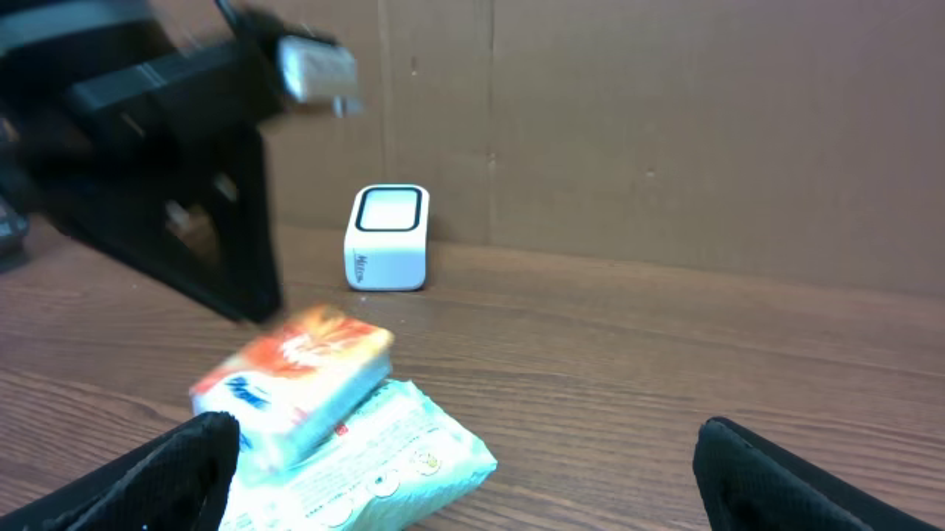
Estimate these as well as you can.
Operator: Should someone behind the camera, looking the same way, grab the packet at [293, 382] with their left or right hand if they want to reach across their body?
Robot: Right.
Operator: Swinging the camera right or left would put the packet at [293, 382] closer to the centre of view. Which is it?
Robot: Left.
